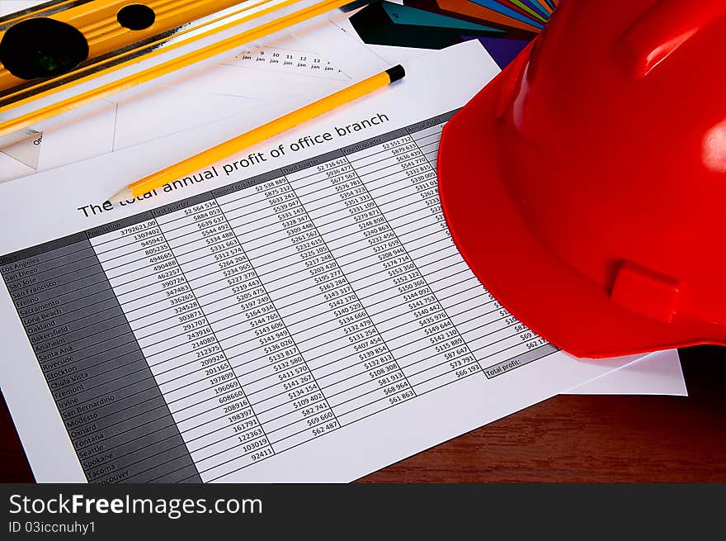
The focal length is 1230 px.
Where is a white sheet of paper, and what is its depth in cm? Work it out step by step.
Location: (640, 377)
Edge pixels: (566, 392), (681, 371)
Size in pixels = √((681 - 566)² + (392 - 371)²) = 117 px
Actual size ≈ 5.8 cm
Distance from the camera = focal length · actual size / size in pixels = 1230 · 5.8 / 117 = 61.0 cm
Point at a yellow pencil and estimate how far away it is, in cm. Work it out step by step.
Location: (260, 135)
Edge pixels: (109, 199), (403, 70)
Size in pixels = √((403 - 109)² + (199 - 70)²) = 321 px
Actual size ≈ 17.5 cm
Distance from the camera = focal length · actual size / size in pixels = 1230 · 17.5 / 321 = 67.1 cm
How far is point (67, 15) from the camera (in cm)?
69.5
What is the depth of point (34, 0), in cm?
70.9
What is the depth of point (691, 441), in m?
0.590
